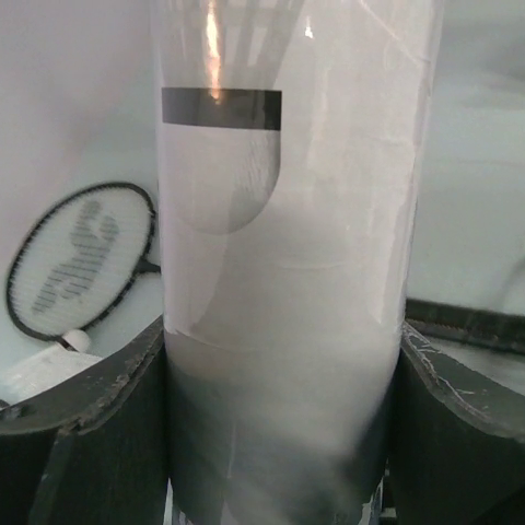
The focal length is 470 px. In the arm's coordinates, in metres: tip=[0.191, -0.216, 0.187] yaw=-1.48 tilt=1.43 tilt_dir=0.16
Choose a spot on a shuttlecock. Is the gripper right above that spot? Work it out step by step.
Shuttlecock: pixel (224, 46)
Spot straight below the gripper: (423, 424)
Offset right in the image ≈ 0.034 m, after correcting for the viewing angle (in raw pixels, the point is left of the landing spot)
Offset up in the image ≈ 0.006 m
Image right, in the arm's axes = (cos(yaw), sin(yaw)) = (cos(-1.48), sin(-1.48)) = (0.091, -0.996)
Image up, in the arm's axes = (-sin(yaw), cos(yaw)) = (0.996, 0.091)
Move = offset right × image right + offset up × image up = 0.034 × (0.091, -0.996) + 0.006 × (0.996, 0.091) = (0.009, -0.033) m
Target = tip + move = (0.191, -0.216) + (0.009, -0.033) = (0.200, -0.249) m
Distance to move = √(0.009² + (-0.033)²) = 0.034 m
Lined up (within 0.02 m)? 0.034 ≥ 0.02, so no
